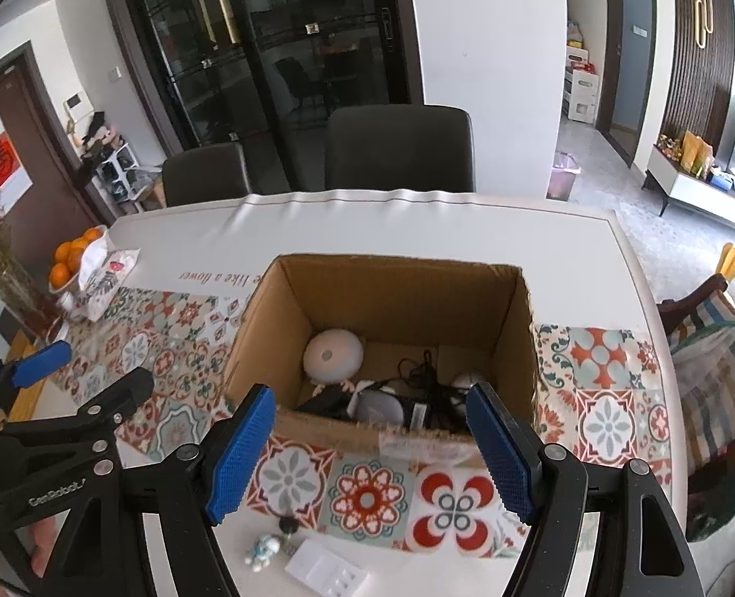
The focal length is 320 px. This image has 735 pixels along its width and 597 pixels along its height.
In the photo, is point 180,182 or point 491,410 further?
point 180,182

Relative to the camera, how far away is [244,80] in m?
1.29

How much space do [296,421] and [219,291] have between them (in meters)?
0.38

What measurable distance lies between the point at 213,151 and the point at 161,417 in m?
0.67

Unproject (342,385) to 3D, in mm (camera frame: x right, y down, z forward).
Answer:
(-28, 95, 338)

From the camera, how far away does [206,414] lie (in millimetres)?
370

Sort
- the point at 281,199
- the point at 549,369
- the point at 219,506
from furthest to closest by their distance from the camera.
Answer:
the point at 281,199
the point at 549,369
the point at 219,506

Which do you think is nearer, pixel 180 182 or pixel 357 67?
pixel 180 182

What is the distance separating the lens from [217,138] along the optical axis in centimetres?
165.8

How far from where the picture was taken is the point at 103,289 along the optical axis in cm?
53.8

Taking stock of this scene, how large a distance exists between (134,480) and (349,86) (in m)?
1.58

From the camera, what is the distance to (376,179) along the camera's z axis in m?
0.76

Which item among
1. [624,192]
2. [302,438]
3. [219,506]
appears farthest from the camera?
[624,192]

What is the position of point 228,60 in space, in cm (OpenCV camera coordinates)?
(-72.4, -124.8, 120.1)

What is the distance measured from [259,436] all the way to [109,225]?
250.4cm

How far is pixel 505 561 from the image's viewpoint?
0.704 ft

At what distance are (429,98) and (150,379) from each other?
137.7cm

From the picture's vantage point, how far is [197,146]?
167.1 cm

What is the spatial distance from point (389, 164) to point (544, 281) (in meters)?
0.48

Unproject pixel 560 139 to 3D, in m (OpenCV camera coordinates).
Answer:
(1.718, -1.438, 2.212)

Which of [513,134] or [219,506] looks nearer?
[219,506]

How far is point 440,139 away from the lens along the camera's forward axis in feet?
2.19

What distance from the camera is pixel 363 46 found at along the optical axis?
1075mm
